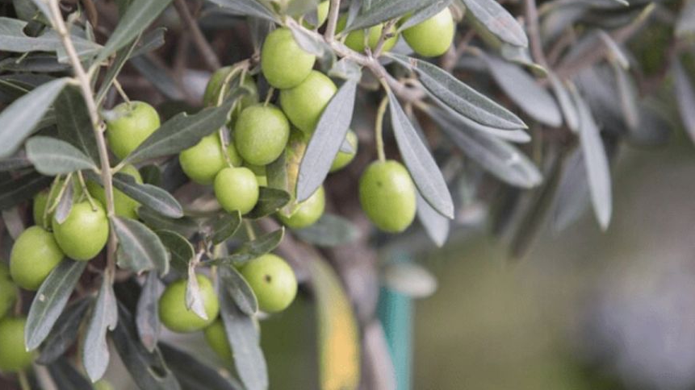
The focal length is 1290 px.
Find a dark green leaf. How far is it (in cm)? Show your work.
Pixel: (325, 142)
Opposite edges: (299, 201), (351, 80)
Apparent span = √((351 - 299)² + (201 - 80)²) = 132 px
Physical span ≈ 3.4 cm
Distance from the camera = focal length · physical span / apparent span = 1290 · 3.4 / 132 = 33.2 cm
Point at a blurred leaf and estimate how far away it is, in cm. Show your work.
Pixel: (594, 162)
Opposite edges: (575, 89), (607, 226)
Apparent span = √((607 - 575)² + (226 - 89)²) = 141 px
Physical span ≈ 5.1 cm
Distance from the camera = focal length · physical span / apparent span = 1290 · 5.1 / 141 = 46.7 cm
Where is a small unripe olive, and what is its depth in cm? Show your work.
Pixel: (387, 195)
Opposite edges: (378, 161), (398, 231)
Apparent span = √((398 - 378)² + (231 - 161)²) = 73 px
Physical span ≈ 2.1 cm
Distance from the camera = focal length · physical span / apparent span = 1290 · 2.1 / 73 = 37.1 cm
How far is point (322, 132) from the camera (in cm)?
33.0
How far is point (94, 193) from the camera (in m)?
0.343
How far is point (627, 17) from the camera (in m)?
0.465
